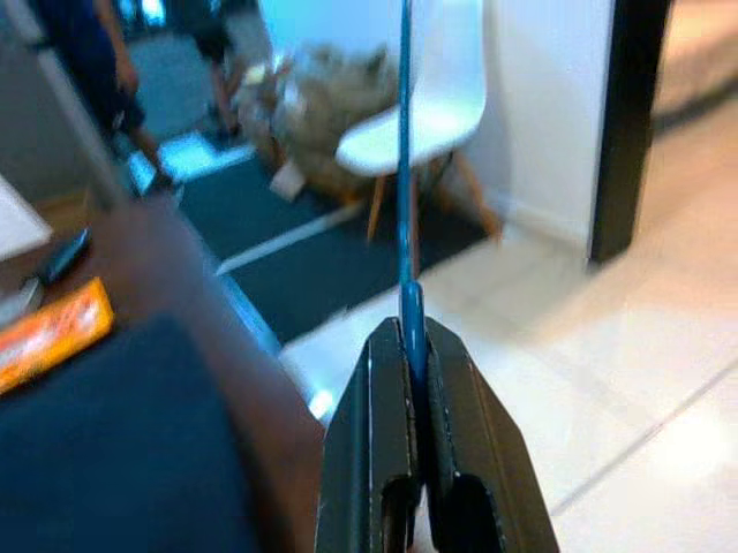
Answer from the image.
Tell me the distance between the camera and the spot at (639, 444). About 96.3 centimeters.
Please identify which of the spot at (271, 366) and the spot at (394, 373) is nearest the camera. The spot at (394, 373).
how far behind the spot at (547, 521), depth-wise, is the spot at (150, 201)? About 55.4 centimeters.
